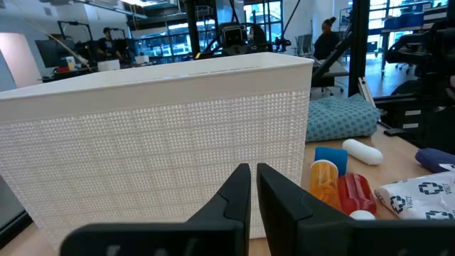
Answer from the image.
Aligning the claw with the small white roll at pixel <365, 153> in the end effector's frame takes 9.8 inches to the right and 5.3 inches down.
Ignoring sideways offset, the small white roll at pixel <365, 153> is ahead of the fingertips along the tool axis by 11.8 inches.
